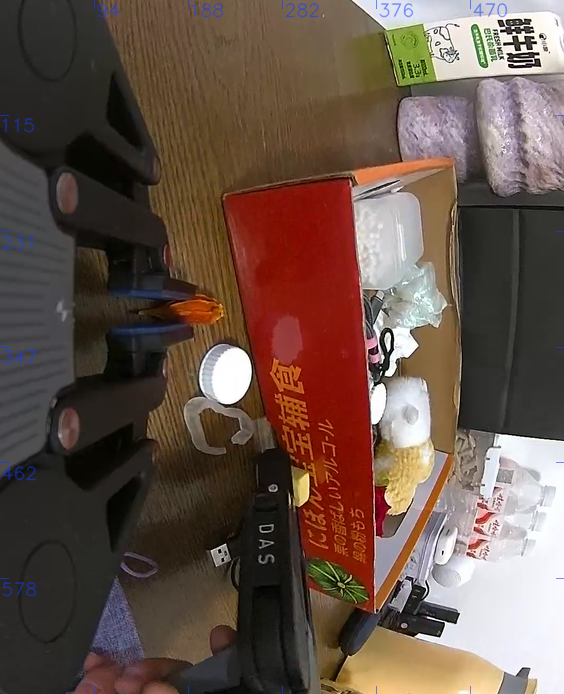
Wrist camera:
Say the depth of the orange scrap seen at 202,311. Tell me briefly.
Looks like 16.1 cm.
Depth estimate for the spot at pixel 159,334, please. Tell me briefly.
Somewhere near 10.9 cm.
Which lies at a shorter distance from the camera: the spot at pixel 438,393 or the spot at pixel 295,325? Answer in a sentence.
The spot at pixel 295,325 is closer to the camera.
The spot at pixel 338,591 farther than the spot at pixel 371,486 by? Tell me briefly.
Just about 7.7 cm.
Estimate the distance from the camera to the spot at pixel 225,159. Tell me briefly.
About 18.5 cm from the camera.
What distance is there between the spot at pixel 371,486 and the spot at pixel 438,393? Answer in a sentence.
It comes to 23.4 cm.
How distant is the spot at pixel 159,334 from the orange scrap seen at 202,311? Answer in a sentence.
It's about 5.4 cm.
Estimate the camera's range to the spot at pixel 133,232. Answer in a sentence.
The spot at pixel 133,232 sits about 7.9 cm away.
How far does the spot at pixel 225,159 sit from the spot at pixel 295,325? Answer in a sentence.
My estimate is 9.1 cm.
